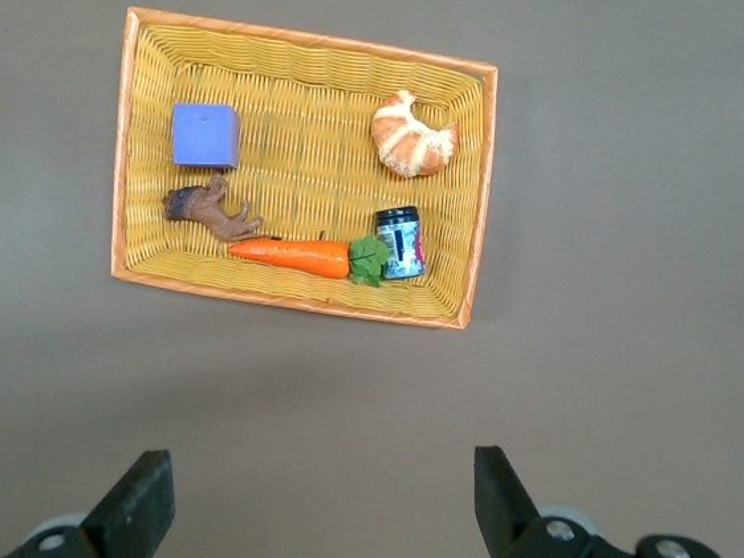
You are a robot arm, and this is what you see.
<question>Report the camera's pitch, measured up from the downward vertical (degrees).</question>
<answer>5 degrees.</answer>
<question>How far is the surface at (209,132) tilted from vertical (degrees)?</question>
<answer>87 degrees.</answer>
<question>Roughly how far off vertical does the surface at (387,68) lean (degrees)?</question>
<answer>23 degrees.</answer>
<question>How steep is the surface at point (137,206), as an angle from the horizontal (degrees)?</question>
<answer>67 degrees.</answer>
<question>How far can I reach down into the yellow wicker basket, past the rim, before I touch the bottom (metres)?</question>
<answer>0.070 m.</answer>
